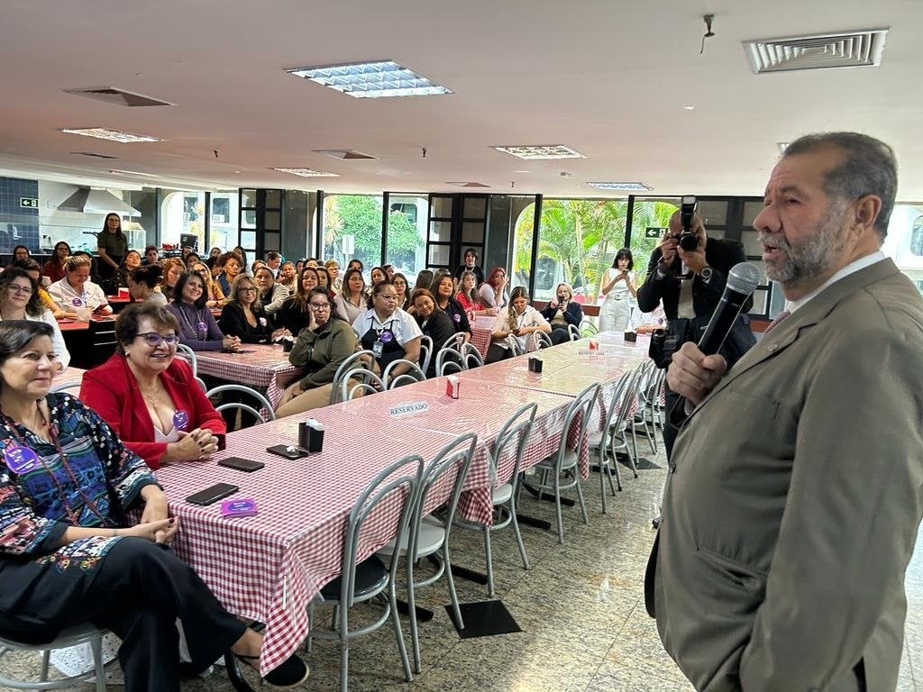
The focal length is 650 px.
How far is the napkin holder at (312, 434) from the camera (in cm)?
258.4
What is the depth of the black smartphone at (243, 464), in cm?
238.9
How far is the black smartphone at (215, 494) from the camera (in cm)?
208.2
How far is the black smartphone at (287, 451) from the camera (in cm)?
256.8
